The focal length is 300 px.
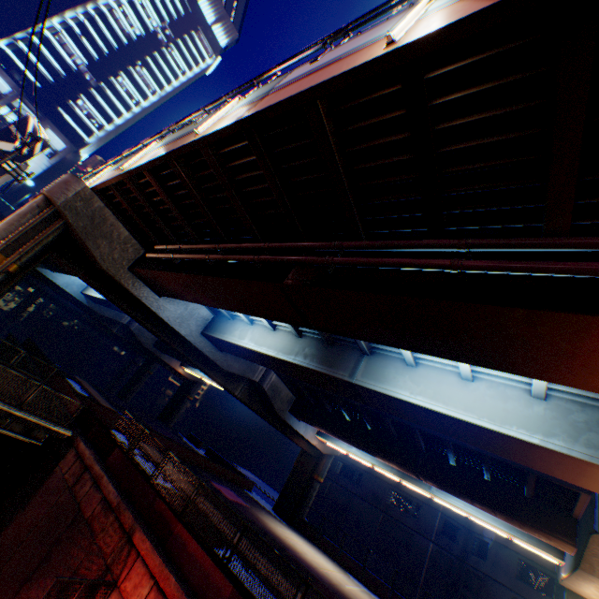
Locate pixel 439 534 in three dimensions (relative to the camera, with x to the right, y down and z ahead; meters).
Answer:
(14.91, 25.08, 31.91)

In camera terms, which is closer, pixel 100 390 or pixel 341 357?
pixel 341 357

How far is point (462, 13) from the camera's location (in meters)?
3.68

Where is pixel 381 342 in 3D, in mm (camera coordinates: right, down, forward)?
(2068, 1075, 7562)

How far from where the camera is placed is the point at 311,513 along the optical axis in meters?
42.4

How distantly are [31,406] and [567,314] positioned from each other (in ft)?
66.6

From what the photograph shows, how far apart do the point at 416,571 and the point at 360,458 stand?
647 inches

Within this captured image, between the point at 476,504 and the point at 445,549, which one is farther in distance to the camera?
the point at 445,549

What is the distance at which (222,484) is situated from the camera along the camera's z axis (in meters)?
26.8

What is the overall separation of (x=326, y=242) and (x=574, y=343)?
4985 mm

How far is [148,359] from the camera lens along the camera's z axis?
190 feet

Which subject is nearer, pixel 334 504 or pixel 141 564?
pixel 141 564

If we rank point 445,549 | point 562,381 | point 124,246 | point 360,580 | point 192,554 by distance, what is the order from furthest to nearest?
point 445,549, point 360,580, point 124,246, point 192,554, point 562,381

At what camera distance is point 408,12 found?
532 cm

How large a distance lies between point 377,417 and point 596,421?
13.0 metres

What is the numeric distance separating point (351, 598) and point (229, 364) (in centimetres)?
1573

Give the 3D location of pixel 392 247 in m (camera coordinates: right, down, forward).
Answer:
(1.95, -1.09, 6.27)

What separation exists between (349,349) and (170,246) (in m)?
8.65

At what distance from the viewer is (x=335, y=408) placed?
2270 centimetres

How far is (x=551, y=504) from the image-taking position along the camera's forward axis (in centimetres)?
1460

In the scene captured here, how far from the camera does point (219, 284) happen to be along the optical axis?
10148 millimetres

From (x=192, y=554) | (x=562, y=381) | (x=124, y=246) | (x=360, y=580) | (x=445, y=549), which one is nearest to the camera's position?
(x=562, y=381)

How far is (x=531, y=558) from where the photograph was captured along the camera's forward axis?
27.6m
